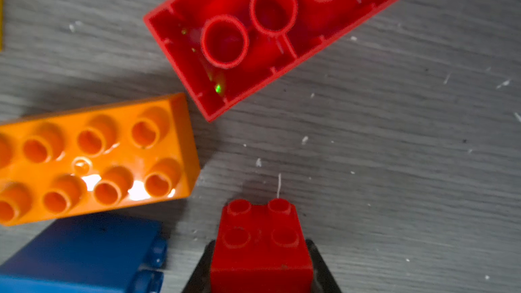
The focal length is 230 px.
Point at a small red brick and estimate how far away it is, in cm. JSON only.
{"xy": [262, 260], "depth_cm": 6.9}
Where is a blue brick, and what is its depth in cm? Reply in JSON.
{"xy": [74, 268], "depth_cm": 7.4}
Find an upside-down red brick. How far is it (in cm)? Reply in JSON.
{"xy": [271, 19], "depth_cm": 7.4}
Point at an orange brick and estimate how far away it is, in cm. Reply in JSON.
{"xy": [80, 159], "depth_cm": 7.1}
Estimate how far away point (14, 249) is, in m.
0.097
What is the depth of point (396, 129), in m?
0.091
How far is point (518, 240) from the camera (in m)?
0.107
